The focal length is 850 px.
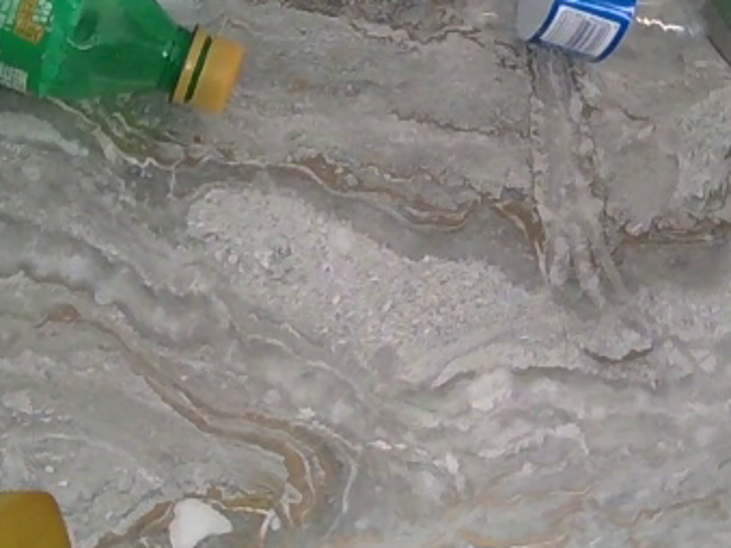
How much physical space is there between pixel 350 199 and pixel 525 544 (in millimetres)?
167

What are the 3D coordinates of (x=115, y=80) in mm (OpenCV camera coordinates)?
(-93, -73, 327)

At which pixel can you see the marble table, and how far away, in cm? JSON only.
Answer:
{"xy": [423, 350], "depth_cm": 37.1}

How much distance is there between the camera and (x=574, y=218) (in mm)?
416

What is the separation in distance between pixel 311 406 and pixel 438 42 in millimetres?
192

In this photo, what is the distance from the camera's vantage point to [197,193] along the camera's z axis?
35.7 cm

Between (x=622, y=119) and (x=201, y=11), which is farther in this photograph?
(x=622, y=119)

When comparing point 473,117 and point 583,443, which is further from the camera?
point 473,117

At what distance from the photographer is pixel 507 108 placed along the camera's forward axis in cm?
42.1

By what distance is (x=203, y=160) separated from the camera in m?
0.362

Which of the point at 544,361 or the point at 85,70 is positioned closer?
the point at 85,70

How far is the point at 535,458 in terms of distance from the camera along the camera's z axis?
37.3 centimetres

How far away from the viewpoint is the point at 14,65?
30.9 cm

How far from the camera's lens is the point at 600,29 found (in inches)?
15.69

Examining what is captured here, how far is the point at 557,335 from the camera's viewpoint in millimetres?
394

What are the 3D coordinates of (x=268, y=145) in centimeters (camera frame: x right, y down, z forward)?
(-4.1, -5.6, 37.3)

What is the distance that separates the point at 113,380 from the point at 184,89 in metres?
0.112

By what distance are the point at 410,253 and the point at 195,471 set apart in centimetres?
12.8
